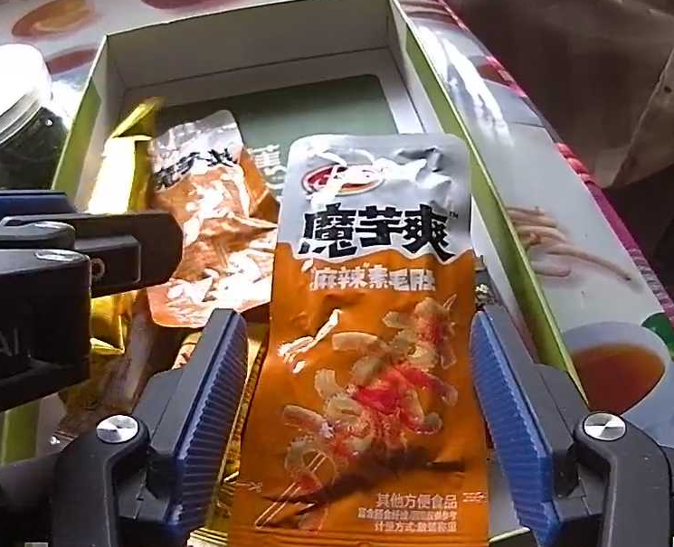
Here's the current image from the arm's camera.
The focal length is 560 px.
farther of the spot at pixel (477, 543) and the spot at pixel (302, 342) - the spot at pixel (302, 342)
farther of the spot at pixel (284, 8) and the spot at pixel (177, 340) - the spot at pixel (284, 8)
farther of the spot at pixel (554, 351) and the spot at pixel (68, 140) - the spot at pixel (68, 140)
